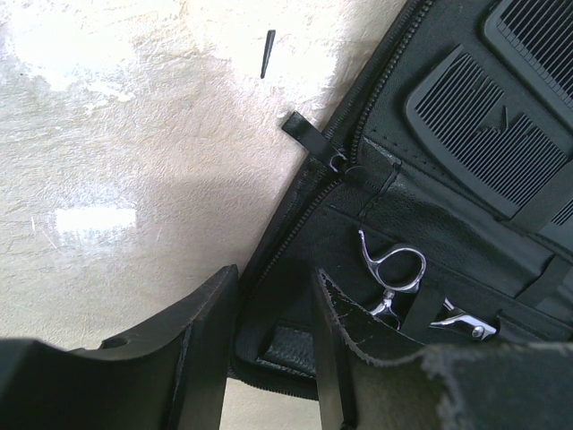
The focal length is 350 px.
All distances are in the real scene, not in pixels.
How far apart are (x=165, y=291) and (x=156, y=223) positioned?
0.100 ft

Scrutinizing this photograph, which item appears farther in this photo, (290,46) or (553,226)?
(553,226)

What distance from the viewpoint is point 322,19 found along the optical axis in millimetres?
125

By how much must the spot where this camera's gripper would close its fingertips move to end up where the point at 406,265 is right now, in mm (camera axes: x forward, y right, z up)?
(12, 61, 2)

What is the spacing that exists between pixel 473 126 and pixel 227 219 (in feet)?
0.342

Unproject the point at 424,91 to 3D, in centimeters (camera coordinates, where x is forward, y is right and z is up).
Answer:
(12.6, 4.8, 4.6)

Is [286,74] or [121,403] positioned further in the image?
[286,74]

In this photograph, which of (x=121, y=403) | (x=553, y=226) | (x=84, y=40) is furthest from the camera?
(x=553, y=226)

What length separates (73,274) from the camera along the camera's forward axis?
0.134 metres

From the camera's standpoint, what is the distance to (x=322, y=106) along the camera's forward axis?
0.136m

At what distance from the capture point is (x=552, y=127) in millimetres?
144

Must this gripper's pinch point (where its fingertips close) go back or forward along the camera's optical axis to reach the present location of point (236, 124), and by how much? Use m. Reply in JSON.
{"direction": "back", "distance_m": 0.018}

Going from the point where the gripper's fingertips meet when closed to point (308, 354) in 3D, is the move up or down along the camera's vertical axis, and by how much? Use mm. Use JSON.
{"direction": "down", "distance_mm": 40}

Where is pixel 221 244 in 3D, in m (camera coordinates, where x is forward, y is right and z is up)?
(0.145, -0.029, -0.011)

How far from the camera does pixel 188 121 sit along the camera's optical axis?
0.412ft

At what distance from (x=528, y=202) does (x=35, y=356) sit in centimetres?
18.4

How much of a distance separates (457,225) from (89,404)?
0.516 feet

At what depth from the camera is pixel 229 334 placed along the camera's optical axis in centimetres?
12.5

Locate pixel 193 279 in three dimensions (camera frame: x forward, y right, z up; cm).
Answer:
(14.7, -4.2, -2.6)

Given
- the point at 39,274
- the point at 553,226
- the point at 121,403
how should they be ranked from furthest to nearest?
the point at 553,226 → the point at 39,274 → the point at 121,403

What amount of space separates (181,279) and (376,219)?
86 millimetres

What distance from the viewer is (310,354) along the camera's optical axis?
16.5 cm

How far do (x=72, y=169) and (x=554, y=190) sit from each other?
0.200m

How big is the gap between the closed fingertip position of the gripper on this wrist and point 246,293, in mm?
14

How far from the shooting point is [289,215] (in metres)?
0.141

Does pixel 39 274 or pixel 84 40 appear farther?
pixel 39 274

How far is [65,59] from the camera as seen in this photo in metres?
0.110
